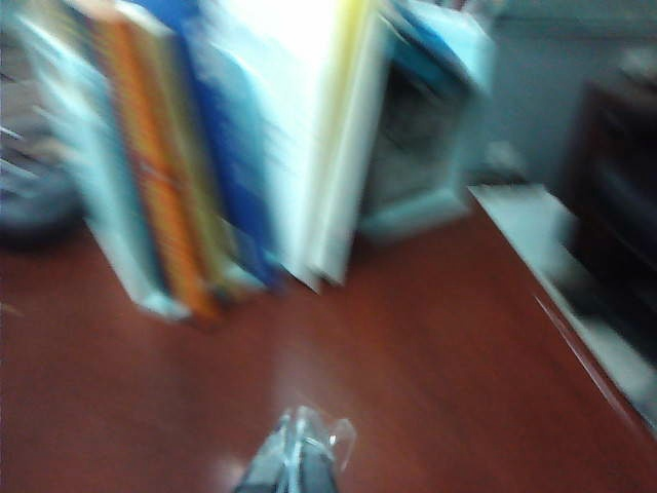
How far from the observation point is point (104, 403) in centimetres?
32.0

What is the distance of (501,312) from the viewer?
389mm

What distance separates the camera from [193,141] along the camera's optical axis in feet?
1.049

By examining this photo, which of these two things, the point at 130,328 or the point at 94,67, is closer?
the point at 94,67

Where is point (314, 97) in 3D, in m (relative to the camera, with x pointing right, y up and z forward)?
(-0.016, 0.108, 0.336)

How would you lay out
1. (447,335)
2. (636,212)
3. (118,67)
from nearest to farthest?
1. (118,67)
2. (447,335)
3. (636,212)

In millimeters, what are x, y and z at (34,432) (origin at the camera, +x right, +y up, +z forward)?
(-195, -119, 300)

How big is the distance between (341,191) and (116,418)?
8.86 inches

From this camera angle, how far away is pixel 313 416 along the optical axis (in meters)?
0.308

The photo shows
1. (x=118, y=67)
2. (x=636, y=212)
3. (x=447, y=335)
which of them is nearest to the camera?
(x=118, y=67)

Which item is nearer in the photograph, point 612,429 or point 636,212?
point 612,429

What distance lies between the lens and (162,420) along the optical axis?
30.7 centimetres

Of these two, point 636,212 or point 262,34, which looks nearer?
point 262,34

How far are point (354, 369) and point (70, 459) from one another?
188 mm

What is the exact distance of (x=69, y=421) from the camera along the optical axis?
1.009 ft

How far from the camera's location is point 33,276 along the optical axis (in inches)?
17.64

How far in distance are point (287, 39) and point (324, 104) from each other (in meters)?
0.051

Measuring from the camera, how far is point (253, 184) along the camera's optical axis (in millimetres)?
378

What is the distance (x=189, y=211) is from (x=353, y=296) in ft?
0.522

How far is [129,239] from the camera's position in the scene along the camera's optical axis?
1.153ft

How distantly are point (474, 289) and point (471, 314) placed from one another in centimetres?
3.5

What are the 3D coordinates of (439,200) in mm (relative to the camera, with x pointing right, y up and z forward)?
(119, 55, 541)

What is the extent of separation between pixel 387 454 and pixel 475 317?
14.7 cm
